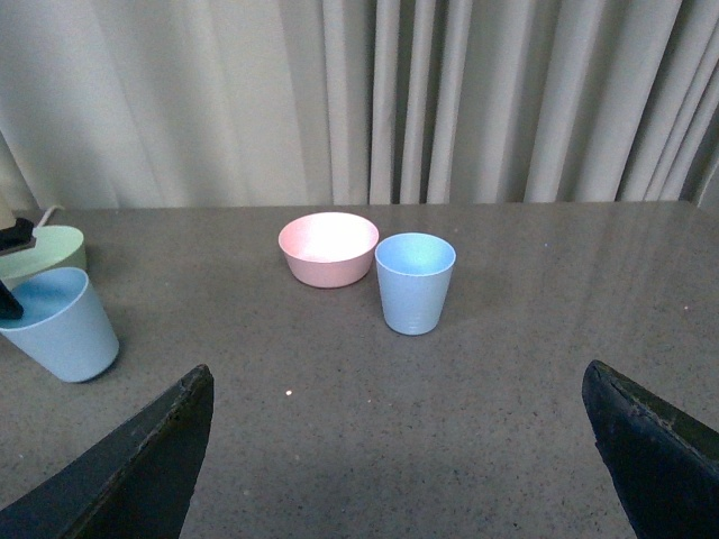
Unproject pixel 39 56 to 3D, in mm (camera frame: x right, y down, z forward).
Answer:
(-431, -294, 598)

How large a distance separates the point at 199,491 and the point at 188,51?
54.1 centimetres

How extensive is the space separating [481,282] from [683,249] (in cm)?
29.1

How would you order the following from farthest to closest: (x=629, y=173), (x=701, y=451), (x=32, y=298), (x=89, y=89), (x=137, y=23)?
(x=629, y=173) → (x=89, y=89) → (x=137, y=23) → (x=32, y=298) → (x=701, y=451)

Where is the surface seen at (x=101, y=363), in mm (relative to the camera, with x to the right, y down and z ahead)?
(-234, 80, 402)

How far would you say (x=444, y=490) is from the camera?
1.027 ft

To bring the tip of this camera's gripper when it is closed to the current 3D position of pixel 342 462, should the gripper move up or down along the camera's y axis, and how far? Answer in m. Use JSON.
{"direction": "down", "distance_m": 0.117}

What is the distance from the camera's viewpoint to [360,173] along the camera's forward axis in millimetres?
681

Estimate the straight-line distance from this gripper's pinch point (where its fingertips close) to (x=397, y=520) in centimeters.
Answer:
24.3

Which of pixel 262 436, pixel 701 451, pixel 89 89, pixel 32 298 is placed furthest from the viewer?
pixel 89 89

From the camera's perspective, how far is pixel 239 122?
25.27 inches

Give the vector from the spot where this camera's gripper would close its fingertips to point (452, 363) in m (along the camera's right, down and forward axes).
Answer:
(0.078, 0.059, 0.314)

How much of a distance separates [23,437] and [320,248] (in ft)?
1.168

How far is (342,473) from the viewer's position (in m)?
0.325

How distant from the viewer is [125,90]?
2.005 feet

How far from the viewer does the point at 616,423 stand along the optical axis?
0.088m

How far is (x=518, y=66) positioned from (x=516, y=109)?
0.060 meters

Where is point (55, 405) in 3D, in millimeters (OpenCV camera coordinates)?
(-262, 113, 381)

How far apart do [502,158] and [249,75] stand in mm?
383

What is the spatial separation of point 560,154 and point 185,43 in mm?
546

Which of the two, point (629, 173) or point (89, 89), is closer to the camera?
point (89, 89)

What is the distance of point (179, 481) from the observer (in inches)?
3.28

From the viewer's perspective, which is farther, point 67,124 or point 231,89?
point 67,124

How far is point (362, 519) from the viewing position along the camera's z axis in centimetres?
29.7

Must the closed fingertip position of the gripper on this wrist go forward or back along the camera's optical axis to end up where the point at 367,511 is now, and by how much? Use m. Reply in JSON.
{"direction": "forward", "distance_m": 0.202}

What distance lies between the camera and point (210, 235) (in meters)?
0.628

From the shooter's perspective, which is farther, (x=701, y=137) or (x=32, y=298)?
(x=701, y=137)
